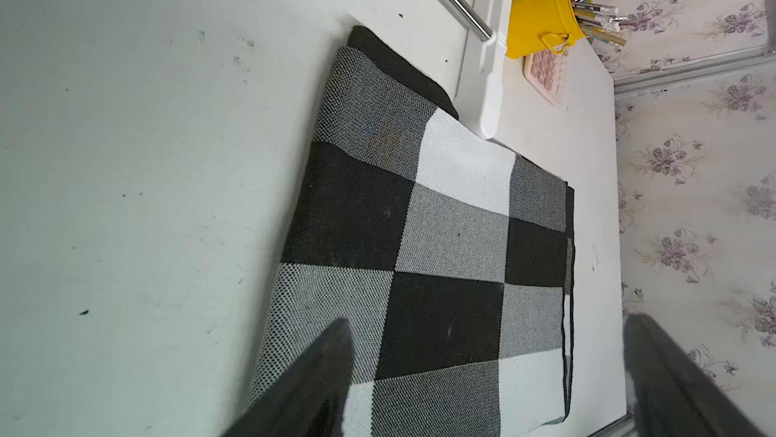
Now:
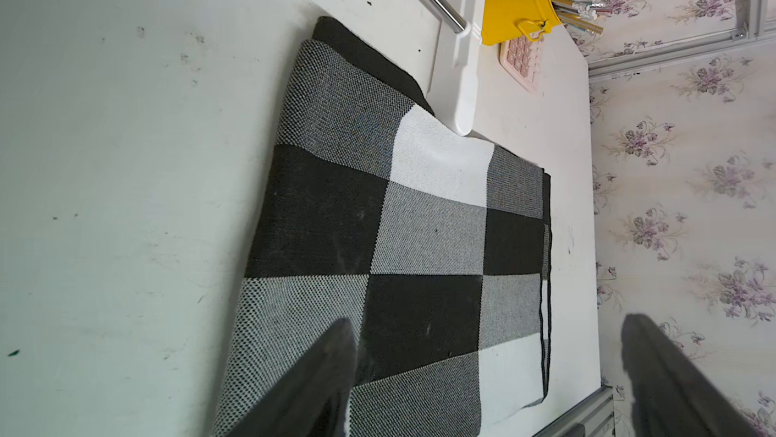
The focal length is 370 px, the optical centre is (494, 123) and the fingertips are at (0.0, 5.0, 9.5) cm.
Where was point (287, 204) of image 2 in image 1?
[321, 197]
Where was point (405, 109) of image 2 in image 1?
[430, 115]
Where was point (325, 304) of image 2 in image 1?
[351, 296]
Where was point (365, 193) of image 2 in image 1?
[392, 193]
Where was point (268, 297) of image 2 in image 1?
[300, 283]
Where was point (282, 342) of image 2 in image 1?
[312, 327]
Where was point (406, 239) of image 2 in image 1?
[429, 240]
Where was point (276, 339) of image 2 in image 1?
[306, 324]
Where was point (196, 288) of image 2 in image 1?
[237, 270]
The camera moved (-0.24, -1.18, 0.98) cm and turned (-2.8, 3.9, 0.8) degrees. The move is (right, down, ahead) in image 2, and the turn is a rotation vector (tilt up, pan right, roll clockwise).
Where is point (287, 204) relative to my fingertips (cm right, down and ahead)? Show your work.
Same point in image 1: (321, 197)
Lens distortion: small
With the camera's turn undone = (321, 197) rotated by (2.8, -3.9, -0.8) degrees = (292, 183)
Disparity in y = 183 - 204 = -21 px
Pixels from centre = 183 - 123 = 60 px
Depth = (focal length * move down - pixels from centre * move ahead) / disparity = (370 * (-1.18) - 60 * 0.98) / (-21) = (-436.6 - 58.8) / (-21) = -495.4 / (-21) = 23.6 cm
Right of the camera: about -13.2 cm
Down from the camera: about 4.9 cm
From the fingertips = (right, down, depth) - fingertips = (-13.2, 4.9, 23.6) - (0.0, 5.0, 9.5) = (-13.2, -0.1, 14.1) cm
Is that point where the fingertips would close? no
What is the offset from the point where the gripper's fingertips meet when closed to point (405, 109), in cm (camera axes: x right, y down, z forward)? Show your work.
Same point in image 1: (430, 115)
Lens distortion: small, but non-square pixels can throw off triangulation
Depth: about 34.3 cm
Right of the camera = (x - centre x) * depth / focal length = (405 - 494) * 34.3 / 370 = -8.3 cm
Down from the camera = (y - centre y) * depth / focal length = (109 - 123) * 34.3 / 370 = -1.3 cm
From the fingertips = (right, down, depth) - fingertips = (-8.3, -1.3, 34.3) - (0.0, 5.0, 9.5) = (-8.3, -6.3, 24.8) cm
Is that point where the fingertips would close? no
